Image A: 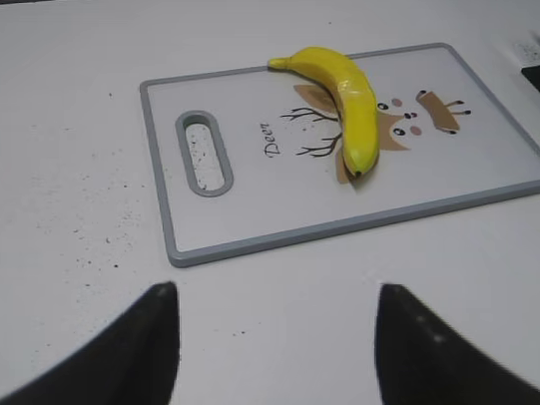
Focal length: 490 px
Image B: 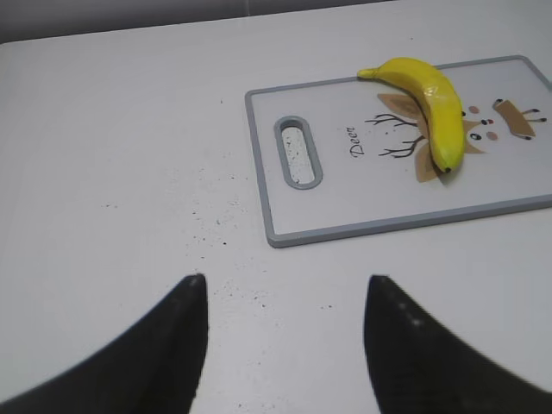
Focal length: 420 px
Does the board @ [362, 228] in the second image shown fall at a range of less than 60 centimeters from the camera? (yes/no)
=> Yes.
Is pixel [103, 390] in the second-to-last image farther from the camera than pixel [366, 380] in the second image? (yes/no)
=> No.
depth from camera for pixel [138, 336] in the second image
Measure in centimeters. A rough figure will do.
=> Approx. 8 centimeters.
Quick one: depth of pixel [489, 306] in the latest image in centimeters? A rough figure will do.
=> Approx. 35 centimeters.
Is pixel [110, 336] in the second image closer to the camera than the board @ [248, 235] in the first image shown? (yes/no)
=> Yes.
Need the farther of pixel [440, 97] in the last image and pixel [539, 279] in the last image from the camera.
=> Pixel [440, 97] in the last image.
